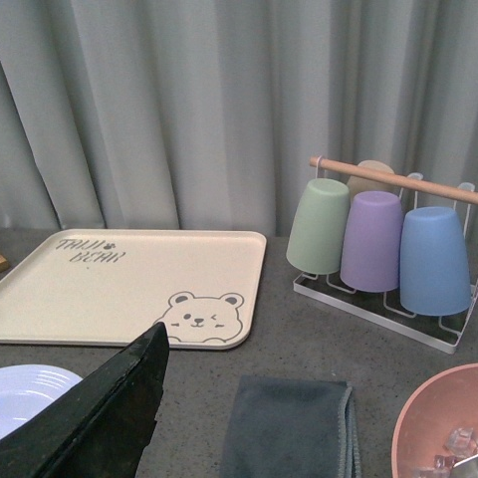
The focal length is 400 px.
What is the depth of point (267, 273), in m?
0.615
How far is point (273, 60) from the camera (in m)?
0.583
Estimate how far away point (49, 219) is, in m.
0.722
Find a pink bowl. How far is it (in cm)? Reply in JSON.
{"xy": [458, 417], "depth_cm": 33.4}
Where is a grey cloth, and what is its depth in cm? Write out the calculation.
Location: (290, 427)
Endpoints: (227, 426), (357, 426)
Apparent span = 357 - 227 = 130 px
Physical span: about 12.4 cm
Depth = focal length * physical span / apparent span = 400 * 12.4 / 130 = 38.2 cm
